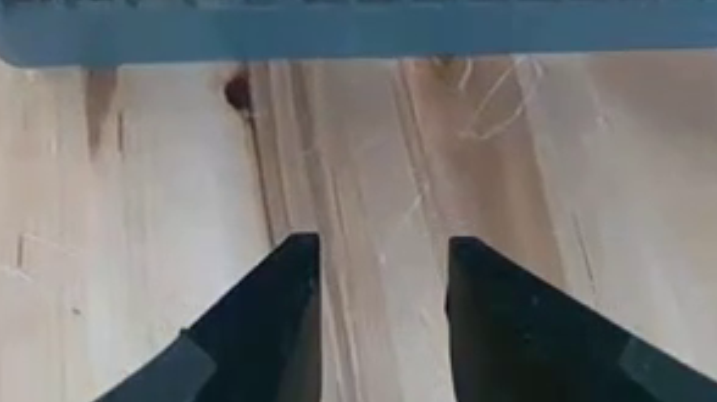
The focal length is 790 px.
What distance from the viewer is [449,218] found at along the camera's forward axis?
0.539 ft

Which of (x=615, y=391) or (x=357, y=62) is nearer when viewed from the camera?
(x=615, y=391)

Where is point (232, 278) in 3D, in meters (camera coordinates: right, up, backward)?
(-0.024, -0.015, -0.152)

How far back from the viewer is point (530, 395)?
0.256ft

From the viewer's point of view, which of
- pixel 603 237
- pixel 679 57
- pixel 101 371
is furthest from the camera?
pixel 679 57

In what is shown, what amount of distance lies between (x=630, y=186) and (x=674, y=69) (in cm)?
3.6

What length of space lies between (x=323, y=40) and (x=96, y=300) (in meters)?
0.071

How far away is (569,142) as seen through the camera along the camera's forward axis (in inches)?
6.94

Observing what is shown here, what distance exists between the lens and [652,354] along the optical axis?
7.5 centimetres

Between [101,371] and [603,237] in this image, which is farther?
[603,237]

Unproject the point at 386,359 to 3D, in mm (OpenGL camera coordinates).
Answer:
(5, -29, -150)

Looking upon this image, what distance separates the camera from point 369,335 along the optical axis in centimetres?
15.2

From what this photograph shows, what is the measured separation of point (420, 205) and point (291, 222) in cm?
2.7

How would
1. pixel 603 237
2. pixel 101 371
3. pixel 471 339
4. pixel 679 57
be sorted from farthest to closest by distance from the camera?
pixel 679 57, pixel 603 237, pixel 101 371, pixel 471 339

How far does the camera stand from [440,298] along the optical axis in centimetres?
15.7

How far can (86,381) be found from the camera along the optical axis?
0.140 meters

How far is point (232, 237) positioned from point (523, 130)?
0.223 ft

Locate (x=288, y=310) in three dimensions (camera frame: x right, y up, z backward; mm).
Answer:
(-7, -11, -81)

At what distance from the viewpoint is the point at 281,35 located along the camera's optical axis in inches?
6.51

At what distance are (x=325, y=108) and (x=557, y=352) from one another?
0.104 metres

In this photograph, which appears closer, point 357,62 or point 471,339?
point 471,339

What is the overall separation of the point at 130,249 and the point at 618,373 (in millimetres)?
103

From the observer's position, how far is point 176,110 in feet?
0.538
